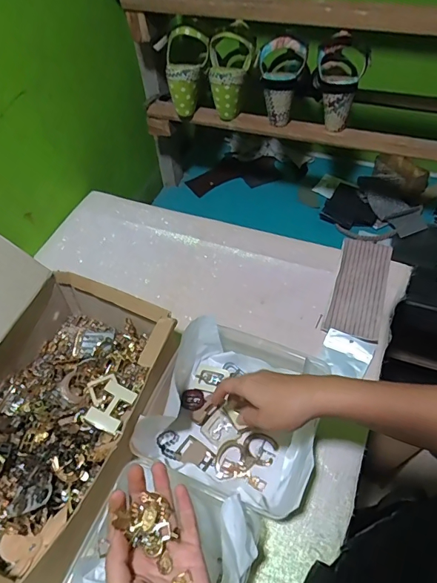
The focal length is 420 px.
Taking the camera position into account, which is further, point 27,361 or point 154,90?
point 154,90

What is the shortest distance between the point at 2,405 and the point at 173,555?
334mm

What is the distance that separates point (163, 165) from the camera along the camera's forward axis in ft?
3.42

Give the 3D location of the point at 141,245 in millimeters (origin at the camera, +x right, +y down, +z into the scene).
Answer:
(-139, -83, 766)

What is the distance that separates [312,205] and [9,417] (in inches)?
30.90

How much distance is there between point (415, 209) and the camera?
0.95 meters

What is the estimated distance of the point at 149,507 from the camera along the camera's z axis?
35.6 cm

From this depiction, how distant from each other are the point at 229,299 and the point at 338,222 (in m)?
0.41

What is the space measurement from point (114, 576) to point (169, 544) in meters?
0.05

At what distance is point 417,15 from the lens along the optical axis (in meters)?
0.59

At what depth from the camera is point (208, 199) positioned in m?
1.08

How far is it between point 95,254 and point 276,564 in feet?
1.83

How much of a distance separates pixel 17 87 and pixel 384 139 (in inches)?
23.76

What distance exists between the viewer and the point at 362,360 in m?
0.60

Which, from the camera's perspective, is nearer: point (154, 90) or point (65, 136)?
point (65, 136)

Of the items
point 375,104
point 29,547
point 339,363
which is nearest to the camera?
point 29,547

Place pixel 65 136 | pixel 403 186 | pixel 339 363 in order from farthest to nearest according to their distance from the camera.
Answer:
pixel 403 186, pixel 65 136, pixel 339 363

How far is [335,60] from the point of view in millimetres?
824

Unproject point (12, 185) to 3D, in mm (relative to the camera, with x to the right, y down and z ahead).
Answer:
(-327, -169, 672)

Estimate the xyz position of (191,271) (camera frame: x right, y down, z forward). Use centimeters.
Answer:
(-4.7, -3.4, 72.9)

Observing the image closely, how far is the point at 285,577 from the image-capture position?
459 mm

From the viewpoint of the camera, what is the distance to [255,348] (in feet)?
2.03
